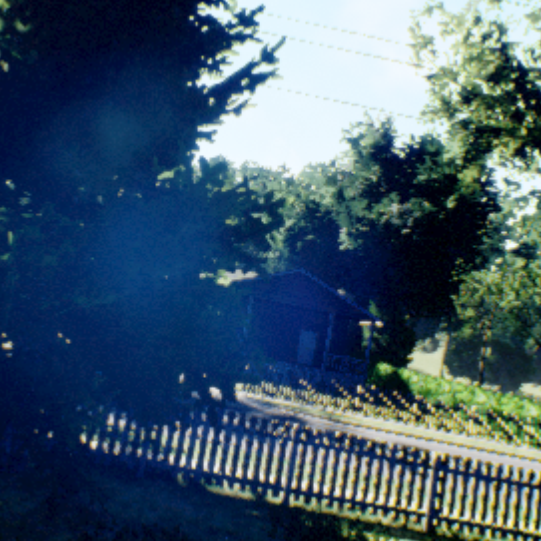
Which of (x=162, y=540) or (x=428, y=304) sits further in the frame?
(x=428, y=304)

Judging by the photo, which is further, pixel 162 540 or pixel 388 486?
pixel 388 486

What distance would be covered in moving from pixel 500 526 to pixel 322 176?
53.7 m

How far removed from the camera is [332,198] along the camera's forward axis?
58595 mm

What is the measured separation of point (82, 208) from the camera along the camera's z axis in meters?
9.22

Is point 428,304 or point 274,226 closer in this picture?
point 274,226

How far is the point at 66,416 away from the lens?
293 inches

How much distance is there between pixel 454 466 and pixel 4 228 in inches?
345

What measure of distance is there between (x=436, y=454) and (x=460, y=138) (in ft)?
89.4

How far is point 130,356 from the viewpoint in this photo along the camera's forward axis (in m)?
9.28

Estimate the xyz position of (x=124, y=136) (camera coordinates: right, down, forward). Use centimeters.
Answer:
(-232, -212, 971)

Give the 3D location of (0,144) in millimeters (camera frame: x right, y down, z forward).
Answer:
(-3981, -1853, 8859)

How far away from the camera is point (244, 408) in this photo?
2251cm

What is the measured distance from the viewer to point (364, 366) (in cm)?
4014

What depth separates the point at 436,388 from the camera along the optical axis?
40671 millimetres

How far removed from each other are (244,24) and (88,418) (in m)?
6.31

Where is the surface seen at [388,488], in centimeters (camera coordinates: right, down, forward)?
(194, 368, 1181)

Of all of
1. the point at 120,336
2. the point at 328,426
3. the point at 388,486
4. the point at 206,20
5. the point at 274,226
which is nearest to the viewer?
the point at 274,226

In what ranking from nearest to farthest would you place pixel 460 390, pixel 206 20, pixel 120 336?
1. pixel 120 336
2. pixel 206 20
3. pixel 460 390

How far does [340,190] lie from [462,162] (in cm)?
1077

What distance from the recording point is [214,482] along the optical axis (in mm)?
11360

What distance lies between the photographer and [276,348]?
4417 centimetres

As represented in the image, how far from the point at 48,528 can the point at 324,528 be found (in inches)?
171
